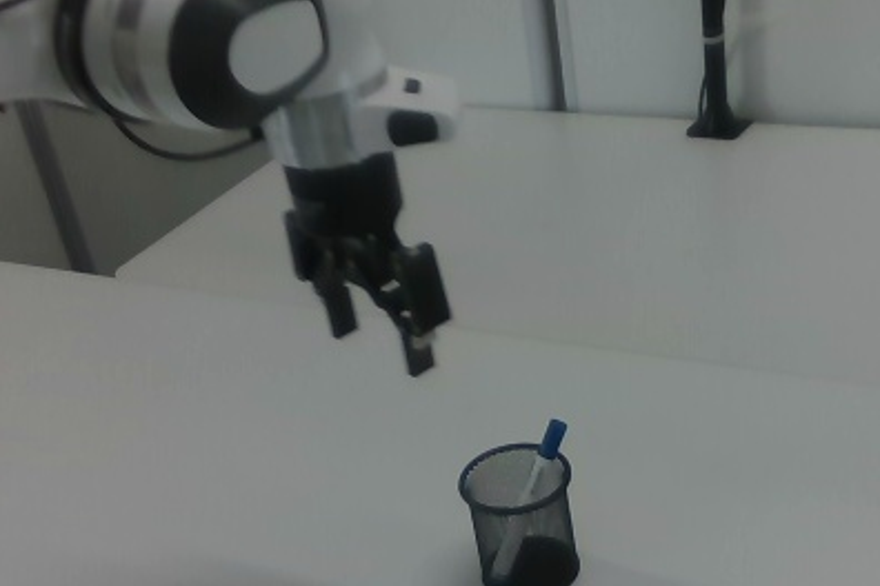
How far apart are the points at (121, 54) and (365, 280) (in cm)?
23.5
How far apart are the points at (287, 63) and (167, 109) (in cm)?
7.3
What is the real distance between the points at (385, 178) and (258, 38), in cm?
16.2
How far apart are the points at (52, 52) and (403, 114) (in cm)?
21.1
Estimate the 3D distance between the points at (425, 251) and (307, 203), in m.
0.084
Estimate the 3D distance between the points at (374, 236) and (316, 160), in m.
0.069
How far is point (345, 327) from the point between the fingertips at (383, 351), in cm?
4.4
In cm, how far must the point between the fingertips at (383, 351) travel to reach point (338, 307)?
5.0
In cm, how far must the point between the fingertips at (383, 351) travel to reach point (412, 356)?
5.3
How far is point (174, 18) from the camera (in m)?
0.734
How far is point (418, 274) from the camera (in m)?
0.901
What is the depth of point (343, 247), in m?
0.940
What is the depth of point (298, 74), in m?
0.785
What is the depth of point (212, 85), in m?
0.750
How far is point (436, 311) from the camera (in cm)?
92.3
